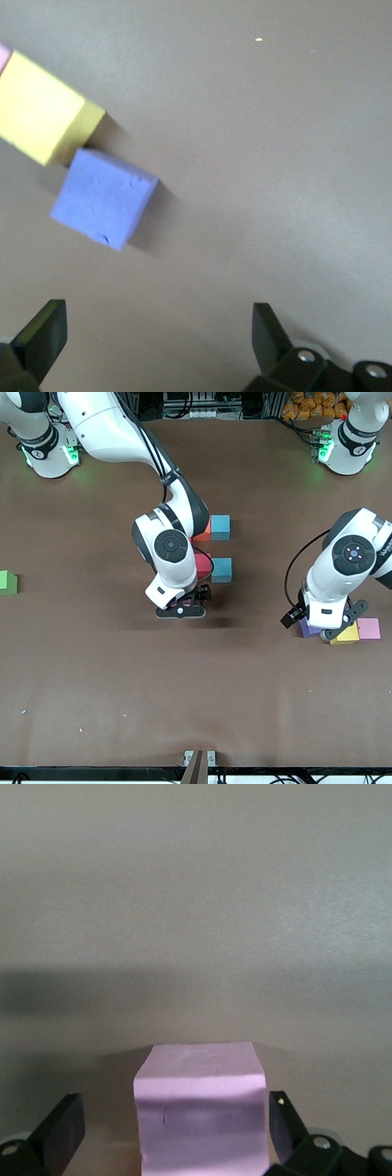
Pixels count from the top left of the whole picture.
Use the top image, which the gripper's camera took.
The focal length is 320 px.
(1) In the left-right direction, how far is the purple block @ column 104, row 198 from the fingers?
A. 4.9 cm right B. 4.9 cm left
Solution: B.
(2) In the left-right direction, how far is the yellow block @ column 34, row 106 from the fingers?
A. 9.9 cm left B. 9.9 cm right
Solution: A.
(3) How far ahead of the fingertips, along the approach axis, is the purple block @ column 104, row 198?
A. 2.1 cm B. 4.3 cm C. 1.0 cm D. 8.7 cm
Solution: D.
